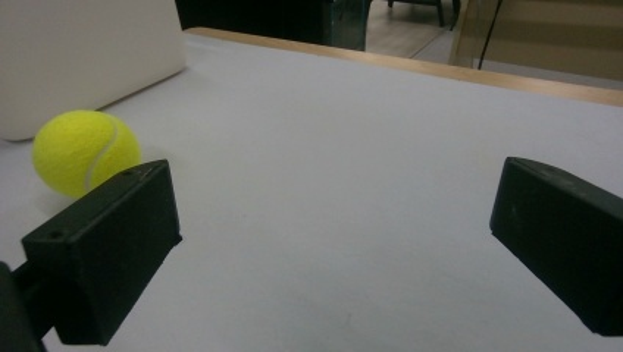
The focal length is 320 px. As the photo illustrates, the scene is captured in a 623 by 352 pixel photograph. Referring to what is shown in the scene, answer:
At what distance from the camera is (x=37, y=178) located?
274 millimetres

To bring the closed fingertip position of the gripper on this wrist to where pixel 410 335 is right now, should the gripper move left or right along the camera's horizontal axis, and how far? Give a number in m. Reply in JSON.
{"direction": "right", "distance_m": 0.041}

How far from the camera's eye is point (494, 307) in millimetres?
169

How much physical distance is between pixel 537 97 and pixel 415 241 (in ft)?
0.880

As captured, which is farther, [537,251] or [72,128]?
[72,128]

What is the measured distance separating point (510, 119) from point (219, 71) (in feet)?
1.198

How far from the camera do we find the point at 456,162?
0.880ft

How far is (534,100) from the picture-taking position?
34.6 centimetres

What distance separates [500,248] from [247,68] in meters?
0.387

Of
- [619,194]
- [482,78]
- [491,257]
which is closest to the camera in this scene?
[491,257]

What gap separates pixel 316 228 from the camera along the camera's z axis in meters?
0.218

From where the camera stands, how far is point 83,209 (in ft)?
0.213

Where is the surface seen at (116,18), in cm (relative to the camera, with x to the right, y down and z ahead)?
(-21.1, -17.1, 34.4)

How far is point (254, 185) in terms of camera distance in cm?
25.6

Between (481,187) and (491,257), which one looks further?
(481,187)

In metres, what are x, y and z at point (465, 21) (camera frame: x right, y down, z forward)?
(0.693, -0.696, 1.425)

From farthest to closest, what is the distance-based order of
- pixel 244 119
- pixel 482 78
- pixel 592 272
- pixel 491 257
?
pixel 482 78 → pixel 244 119 → pixel 491 257 → pixel 592 272

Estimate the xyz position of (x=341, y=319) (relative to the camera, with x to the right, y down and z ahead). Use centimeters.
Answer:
(1.6, 7.6, 16.8)

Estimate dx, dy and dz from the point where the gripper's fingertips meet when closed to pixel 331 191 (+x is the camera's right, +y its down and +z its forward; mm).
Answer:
(7, 6, 133)

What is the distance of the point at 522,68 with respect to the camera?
1.433m

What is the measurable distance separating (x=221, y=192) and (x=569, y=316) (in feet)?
0.751

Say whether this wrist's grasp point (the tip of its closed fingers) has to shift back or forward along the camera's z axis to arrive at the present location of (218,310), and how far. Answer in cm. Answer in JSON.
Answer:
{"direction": "forward", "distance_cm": 6.2}

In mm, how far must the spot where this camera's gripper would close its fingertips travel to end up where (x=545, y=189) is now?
60

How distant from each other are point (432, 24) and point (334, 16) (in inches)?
68.56

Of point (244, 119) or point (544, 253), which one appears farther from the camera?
point (244, 119)

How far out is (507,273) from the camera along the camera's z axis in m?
0.184

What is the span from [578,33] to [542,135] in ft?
4.705
